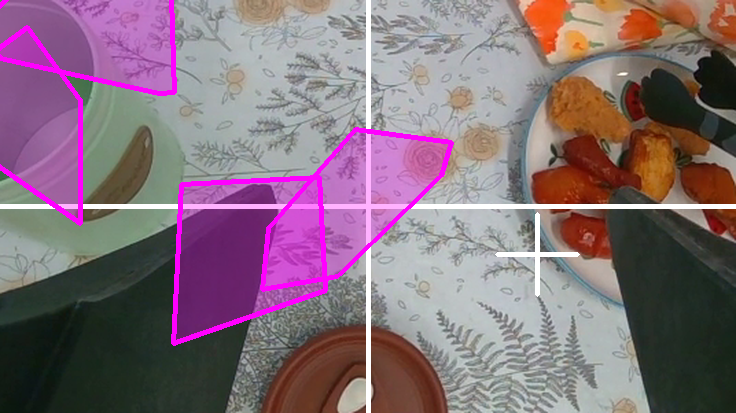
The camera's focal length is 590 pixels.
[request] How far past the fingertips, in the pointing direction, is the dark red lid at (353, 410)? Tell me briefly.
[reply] Something like 1.2 cm.
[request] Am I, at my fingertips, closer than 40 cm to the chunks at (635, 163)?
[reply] yep
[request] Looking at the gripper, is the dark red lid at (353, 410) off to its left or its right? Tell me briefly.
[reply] Left, I think.
